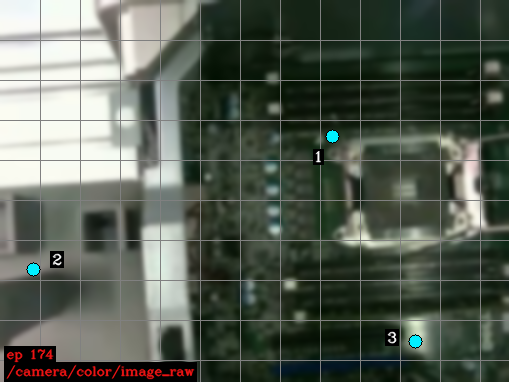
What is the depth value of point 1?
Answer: 37 cm or so.
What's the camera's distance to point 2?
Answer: About 35 cm from the camera.
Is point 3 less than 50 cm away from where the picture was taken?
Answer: Yes
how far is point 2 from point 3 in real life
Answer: roughly 27 cm
